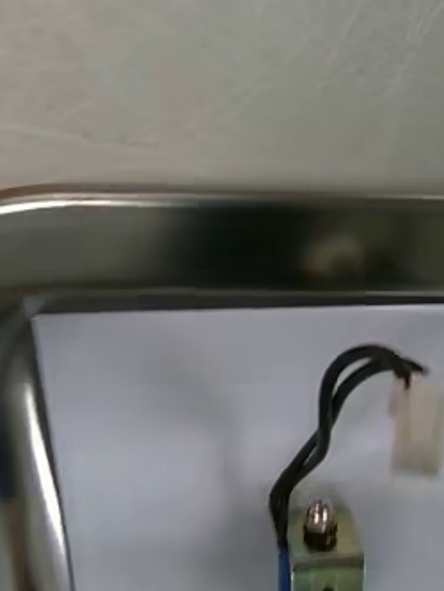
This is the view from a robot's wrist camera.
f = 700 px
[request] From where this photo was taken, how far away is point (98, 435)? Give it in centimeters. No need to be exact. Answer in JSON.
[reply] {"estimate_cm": 12}
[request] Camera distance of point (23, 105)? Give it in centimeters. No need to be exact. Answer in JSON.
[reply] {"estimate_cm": 11}
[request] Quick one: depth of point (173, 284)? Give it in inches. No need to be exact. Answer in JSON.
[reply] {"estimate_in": 3}
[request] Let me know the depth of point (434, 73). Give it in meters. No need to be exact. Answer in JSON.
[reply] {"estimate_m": 0.11}
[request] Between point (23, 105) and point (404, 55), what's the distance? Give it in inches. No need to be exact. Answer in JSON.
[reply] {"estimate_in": 2}
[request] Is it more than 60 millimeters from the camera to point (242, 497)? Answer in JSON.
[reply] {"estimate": true}
